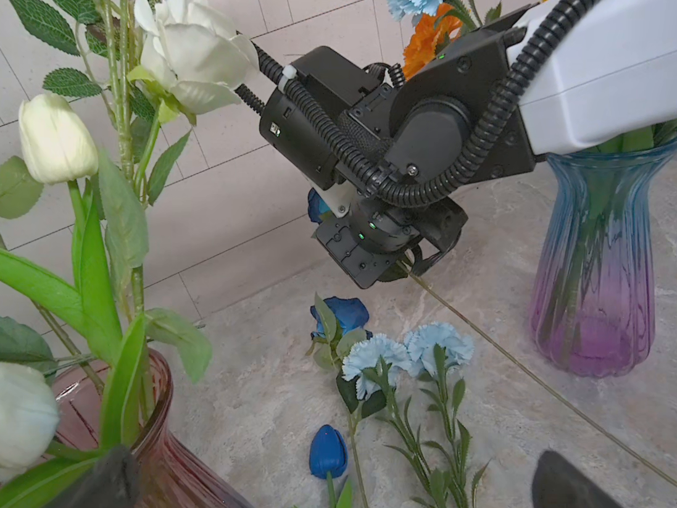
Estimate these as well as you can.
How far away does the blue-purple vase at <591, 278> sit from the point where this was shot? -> 13.9 inches
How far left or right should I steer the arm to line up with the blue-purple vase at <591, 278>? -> Right: 8.6 inches
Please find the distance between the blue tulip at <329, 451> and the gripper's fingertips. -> 12.3 inches
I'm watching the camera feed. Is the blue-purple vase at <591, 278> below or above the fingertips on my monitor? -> Above
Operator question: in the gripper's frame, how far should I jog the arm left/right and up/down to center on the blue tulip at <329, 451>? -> Left: 0.3 inches, down: 10.0 inches
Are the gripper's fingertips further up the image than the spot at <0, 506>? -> Yes
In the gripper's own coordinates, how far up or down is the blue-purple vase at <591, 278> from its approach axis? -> Down: 4.4 inches
